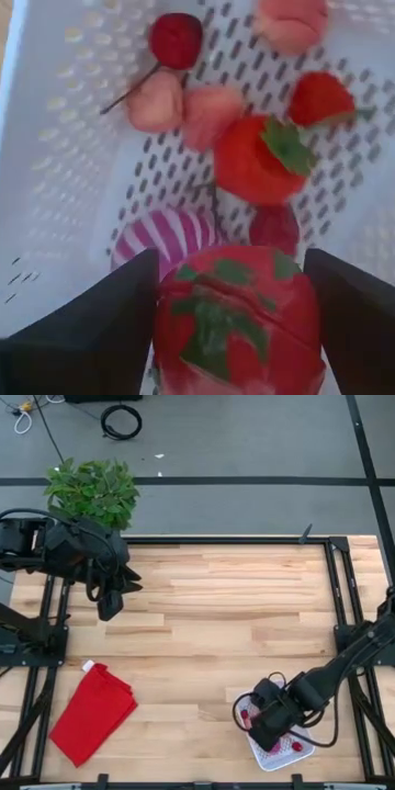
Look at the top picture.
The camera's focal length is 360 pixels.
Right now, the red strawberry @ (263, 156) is 5.3cm from the gripper tips.
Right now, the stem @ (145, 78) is 9.7cm from the gripper tips.
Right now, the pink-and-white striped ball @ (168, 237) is 6.0cm from the gripper tips.
